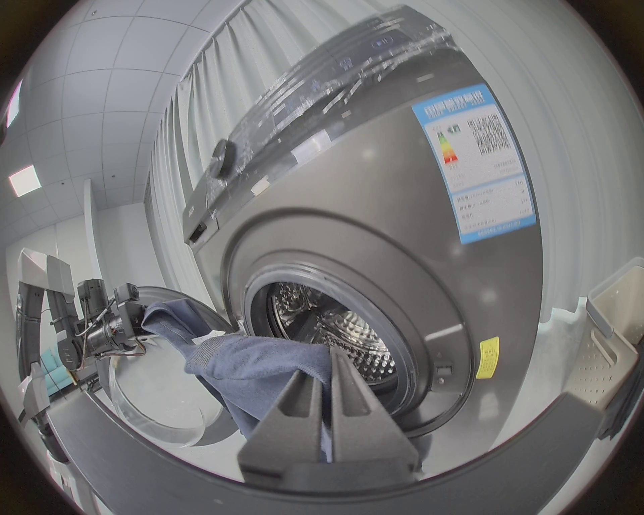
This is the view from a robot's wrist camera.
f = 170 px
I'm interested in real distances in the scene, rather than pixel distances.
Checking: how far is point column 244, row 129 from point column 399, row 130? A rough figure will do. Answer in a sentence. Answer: A string stretched from point column 244, row 129 to point column 399, row 130 would measure 20 cm.
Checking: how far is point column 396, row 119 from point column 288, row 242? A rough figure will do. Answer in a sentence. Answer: A string stretched from point column 396, row 119 to point column 288, row 242 would measure 17 cm.
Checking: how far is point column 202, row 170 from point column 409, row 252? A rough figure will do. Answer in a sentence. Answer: A string stretched from point column 202, row 170 to point column 409, row 252 would measure 157 cm.
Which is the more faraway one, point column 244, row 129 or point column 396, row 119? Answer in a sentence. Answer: Between point column 244, row 129 and point column 396, row 119, the greater distance from the camera belongs to point column 244, row 129.
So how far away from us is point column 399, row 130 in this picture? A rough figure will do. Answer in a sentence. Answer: From where the picture was taken, point column 399, row 130 is about 11 cm away.
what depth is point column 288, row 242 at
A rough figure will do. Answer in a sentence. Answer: The range from the camera to point column 288, row 242 is 22 cm.
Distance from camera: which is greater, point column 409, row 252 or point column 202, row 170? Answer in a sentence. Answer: Of the two, point column 409, row 252 and point column 202, row 170, the farther is point column 202, row 170.
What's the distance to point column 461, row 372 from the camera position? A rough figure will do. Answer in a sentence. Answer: Point column 461, row 372 lies at roughly 13 cm from the camera.
